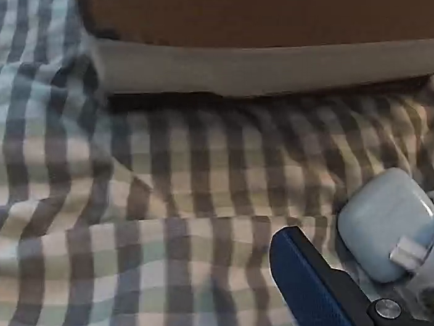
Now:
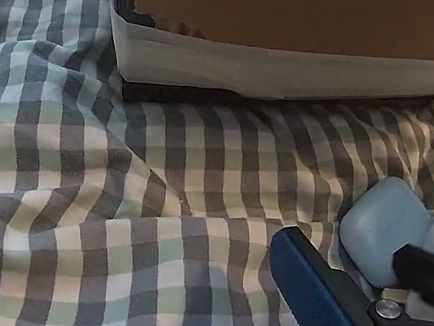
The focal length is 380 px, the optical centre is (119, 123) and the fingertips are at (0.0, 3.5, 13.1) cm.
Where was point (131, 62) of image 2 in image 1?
[108, 74]
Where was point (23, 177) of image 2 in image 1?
[15, 190]
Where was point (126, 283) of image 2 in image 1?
[112, 284]
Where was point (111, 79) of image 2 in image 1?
[97, 92]
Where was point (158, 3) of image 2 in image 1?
[119, 17]
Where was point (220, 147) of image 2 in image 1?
[204, 149]
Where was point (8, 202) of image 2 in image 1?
out of view
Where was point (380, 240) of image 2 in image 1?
[379, 231]
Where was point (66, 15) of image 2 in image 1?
[50, 35]
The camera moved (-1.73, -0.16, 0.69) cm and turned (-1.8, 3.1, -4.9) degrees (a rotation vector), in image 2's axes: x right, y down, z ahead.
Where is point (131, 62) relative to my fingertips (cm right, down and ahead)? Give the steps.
In image 1: (108, 74)
Lens distortion: small
Corrected for the turn = (108, 74) rotated by (1.8, -3.1, 4.9) degrees = (92, 60)
Parallax in x = 92 − 131 = -39 px
Pixels from centre = 92 − 119 = -27 px
Depth = (focal length × move right − pixels from centre × move ahead) ÷ parallax = (380 × (-1.73) − (-27) × 0.69) ÷ (-39) = (-657.4 − (-18.63)) ÷ (-39) = -638.77 ÷ (-39) = 16.4 cm
Right of the camera = (x − centre x) × depth ÷ focal length = (131 − 119) × 16.4 ÷ 380 = 0.5 cm
Down from the camera = (y − centre y) × depth ÷ focal length = (62 − 123) × 16.4 ÷ 380 = -2.6 cm
From the fingertips = (right, down, depth) − fingertips = (0.5, -2.6, 16.4) − (0.0, 3.5, 13.1) = (0.5, -6.1, 3.3) cm
Between the fingers? no
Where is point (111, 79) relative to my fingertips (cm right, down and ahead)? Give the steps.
In image 1: (97, 92)
Lens distortion: small
Corrected for the turn = (97, 92) rotated by (1.8, -3.1, 4.9) degrees = (79, 77)
Parallax in x = 79 − 111 = -32 px
Pixels from centre = 79 − 119 = -40 px
Depth = (focal length × move right − pixels from centre × move ahead) ÷ parallax = (380 × (-1.73) − (-40) × 0.69) ÷ (-32) = (-657.4 − (-27.6)) ÷ (-32) = -629.8 ÷ (-32) = 19.7 cm
Right of the camera = (x − centre x) × depth ÷ focal length = (111 − 119) × 19.7 ÷ 380 = -0.4 cm
Down from the camera = (y − centre y) × depth ÷ focal length = (79 − 123) × 19.7 ÷ 380 = -2.3 cm
From the fingertips = (right, down, depth) − fingertips = (-0.4, -2.3, 19.7) − (0.0, 3.5, 13.1) = (-0.4, -5.8, 6.6) cm
Between the fingers? no
